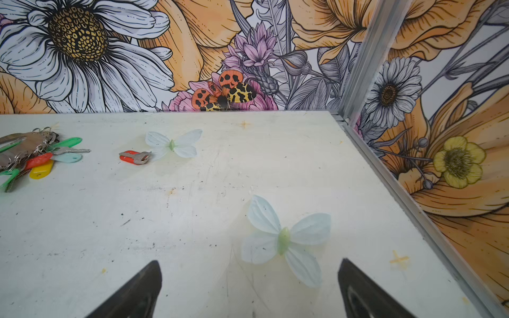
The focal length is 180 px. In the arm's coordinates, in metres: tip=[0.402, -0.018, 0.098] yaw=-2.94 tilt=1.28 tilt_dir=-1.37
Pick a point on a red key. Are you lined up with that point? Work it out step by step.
Red key: pixel (41, 159)
Spot straight below the gripper: (246, 310)
Gap right in the image ~ -0.314 m
Gap up in the image ~ 0.176 m
Image right, in the arm's axes = (cos(yaw), sin(yaw)) = (cos(-2.94), sin(-2.94)) = (-0.980, -0.200)
Image up, in the arm's axes = (-sin(yaw), cos(yaw)) = (0.200, -0.980)
Move = gap right * image right + gap up * image up = -0.314 * (-0.980, -0.200) + 0.176 * (0.200, -0.980) = (0.343, -0.110) m
New position = tip + move = (0.402, -0.018) + (0.343, -0.110) = (0.745, -0.128) m
Distance to move = sqrt(0.343**2 + (-0.110)**2) = 0.360 m
Lined up (within 0.02 m)? 0.360 >= 0.02, so no
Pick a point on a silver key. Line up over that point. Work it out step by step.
Silver key: pixel (61, 150)
Spot straight below the gripper: (246, 310)
Gap right in the image ~ -0.310 m
Gap up in the image ~ 0.205 m
Image right, in the arm's axes = (cos(yaw), sin(yaw)) = (cos(-2.94), sin(-2.94)) = (-0.980, -0.200)
Image up, in the arm's axes = (-sin(yaw), cos(yaw)) = (0.200, -0.980)
Move = gap right * image right + gap up * image up = -0.310 * (-0.980, -0.200) + 0.205 * (0.200, -0.980) = (0.345, -0.139) m
New position = tip + move = (0.402, -0.018) + (0.345, -0.139) = (0.747, -0.157) m
Distance to move = sqrt(0.345**2 + (-0.139)**2) = 0.372 m
Lined up to begin with (within 0.02 m)? 0.372 >= 0.02, so no
